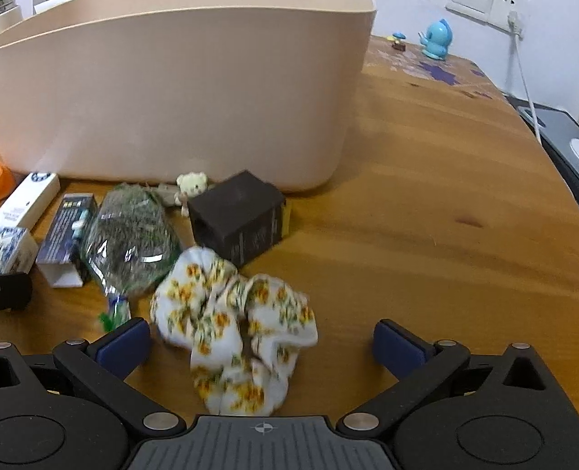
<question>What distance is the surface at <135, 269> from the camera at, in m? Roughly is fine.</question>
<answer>About 0.15 m.</answer>
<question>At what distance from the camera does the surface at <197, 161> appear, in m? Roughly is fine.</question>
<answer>About 0.19 m.</answer>
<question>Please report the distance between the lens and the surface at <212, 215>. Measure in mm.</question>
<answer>About 158 mm.</answer>
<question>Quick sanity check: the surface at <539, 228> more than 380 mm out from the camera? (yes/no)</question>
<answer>No.</answer>
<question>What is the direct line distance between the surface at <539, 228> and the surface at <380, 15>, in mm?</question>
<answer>About 477 mm.</answer>
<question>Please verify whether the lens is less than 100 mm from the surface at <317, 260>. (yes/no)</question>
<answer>No.</answer>
